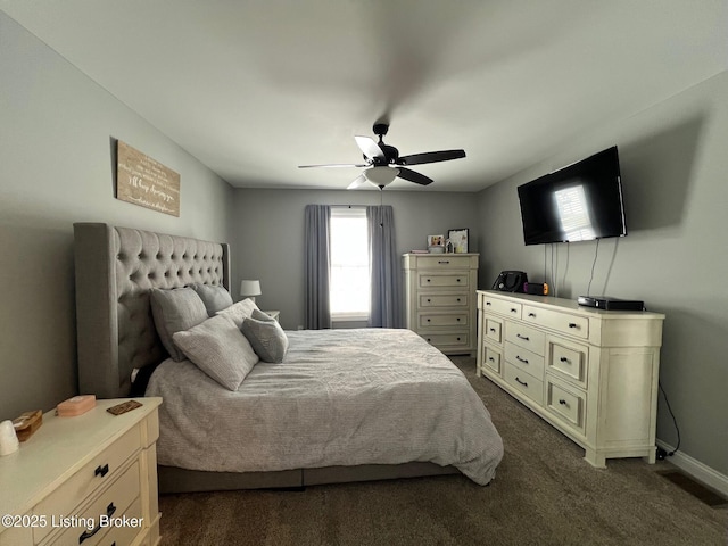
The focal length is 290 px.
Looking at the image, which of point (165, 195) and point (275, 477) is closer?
point (275, 477)

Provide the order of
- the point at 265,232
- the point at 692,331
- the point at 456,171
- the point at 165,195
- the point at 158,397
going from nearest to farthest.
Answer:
the point at 158,397, the point at 692,331, the point at 165,195, the point at 456,171, the point at 265,232

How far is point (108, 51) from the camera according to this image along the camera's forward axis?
1.46 meters

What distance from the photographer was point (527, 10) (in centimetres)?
125

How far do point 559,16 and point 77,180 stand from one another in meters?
2.53

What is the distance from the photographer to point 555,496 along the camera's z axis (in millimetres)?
1664

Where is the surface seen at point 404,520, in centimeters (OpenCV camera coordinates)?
(21, 129, 150)

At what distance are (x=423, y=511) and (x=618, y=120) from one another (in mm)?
3100

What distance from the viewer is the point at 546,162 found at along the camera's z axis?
312 cm

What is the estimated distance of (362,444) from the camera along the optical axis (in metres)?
1.62

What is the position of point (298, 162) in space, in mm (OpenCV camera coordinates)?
(-704, -1193, 3113)

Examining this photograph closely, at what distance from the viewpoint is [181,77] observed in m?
1.68

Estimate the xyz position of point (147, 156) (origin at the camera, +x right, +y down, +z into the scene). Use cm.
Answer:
(-161, -86, 215)

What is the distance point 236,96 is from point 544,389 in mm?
3202

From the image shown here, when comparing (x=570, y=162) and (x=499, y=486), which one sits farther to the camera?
(x=570, y=162)

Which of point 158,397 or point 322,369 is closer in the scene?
point 158,397

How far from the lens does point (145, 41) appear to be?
1.39 meters

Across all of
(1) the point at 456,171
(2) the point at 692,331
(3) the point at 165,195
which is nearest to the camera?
(2) the point at 692,331

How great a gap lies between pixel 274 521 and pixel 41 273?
5.53ft

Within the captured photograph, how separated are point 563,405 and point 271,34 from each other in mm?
3039

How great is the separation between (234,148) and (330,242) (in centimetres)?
193

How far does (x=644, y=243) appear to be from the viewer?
2158 mm

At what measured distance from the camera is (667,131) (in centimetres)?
199
